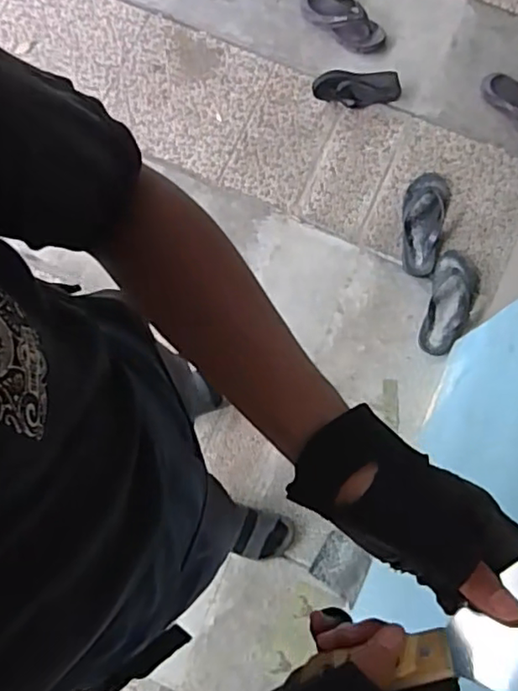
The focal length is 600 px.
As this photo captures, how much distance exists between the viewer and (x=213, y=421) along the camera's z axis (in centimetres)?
157.7

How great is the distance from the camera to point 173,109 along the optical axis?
1747 millimetres

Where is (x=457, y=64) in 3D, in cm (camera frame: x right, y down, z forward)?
(57.0, -80.7, 168.7)

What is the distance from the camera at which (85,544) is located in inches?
13.32

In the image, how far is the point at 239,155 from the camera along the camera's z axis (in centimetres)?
171.2

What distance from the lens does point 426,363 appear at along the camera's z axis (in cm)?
156.9

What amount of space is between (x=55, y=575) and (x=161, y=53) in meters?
1.781

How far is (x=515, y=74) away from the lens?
1660 mm

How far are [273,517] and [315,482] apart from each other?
3.709 feet

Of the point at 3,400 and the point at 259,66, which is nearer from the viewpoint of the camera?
the point at 3,400

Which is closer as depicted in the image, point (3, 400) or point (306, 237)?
point (3, 400)

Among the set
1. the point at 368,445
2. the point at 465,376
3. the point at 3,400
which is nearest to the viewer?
the point at 3,400

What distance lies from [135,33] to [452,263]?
3.814 ft

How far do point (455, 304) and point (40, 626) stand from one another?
1440mm

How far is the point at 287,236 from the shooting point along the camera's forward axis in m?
1.631

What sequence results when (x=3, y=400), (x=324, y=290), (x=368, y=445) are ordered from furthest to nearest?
(x=324, y=290)
(x=368, y=445)
(x=3, y=400)

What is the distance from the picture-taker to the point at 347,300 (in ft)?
5.272

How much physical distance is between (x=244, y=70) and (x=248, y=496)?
3.925ft

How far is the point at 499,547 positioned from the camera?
356mm

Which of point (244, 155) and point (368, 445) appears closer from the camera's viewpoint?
point (368, 445)

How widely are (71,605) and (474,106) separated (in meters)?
1.712

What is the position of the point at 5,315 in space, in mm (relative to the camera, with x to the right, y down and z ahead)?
(-116, -14, 283)

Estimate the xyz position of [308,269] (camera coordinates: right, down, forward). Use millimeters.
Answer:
(135, -206, 1613)
